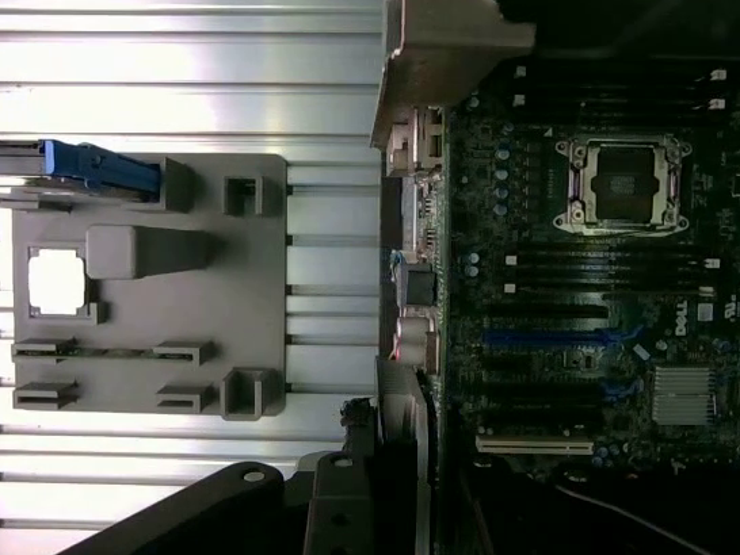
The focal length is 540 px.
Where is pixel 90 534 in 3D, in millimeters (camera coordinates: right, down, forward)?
(-234, 215, 446)

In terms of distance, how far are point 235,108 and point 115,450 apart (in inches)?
11.66

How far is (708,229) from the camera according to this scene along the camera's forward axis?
39.8cm

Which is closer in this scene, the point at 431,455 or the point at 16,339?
the point at 431,455

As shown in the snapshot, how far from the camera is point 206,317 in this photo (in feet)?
1.396

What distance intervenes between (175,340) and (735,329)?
43.5 centimetres

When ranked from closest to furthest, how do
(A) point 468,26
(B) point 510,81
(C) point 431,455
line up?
(A) point 468,26 → (C) point 431,455 → (B) point 510,81

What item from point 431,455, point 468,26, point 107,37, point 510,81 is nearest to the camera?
point 468,26

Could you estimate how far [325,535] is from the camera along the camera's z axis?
8.2 cm

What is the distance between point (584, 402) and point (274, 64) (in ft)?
1.169

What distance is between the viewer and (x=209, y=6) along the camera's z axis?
0.413 metres

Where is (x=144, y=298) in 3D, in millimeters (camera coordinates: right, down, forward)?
(-180, 17, 425)

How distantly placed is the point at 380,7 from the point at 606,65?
0.176 metres

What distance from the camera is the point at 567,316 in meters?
0.403

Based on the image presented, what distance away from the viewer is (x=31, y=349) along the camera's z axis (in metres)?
0.404

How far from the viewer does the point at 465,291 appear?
1.330 feet

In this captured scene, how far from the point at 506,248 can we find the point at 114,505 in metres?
0.382

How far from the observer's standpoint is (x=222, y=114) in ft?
1.375

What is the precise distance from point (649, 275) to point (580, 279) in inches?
2.06

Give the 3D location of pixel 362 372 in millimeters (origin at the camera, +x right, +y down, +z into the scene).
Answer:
(-6, 77, 430)

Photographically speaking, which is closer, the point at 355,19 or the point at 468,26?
the point at 468,26

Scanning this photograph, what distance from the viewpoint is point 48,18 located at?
1.376 ft

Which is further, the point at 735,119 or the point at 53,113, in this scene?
the point at 53,113
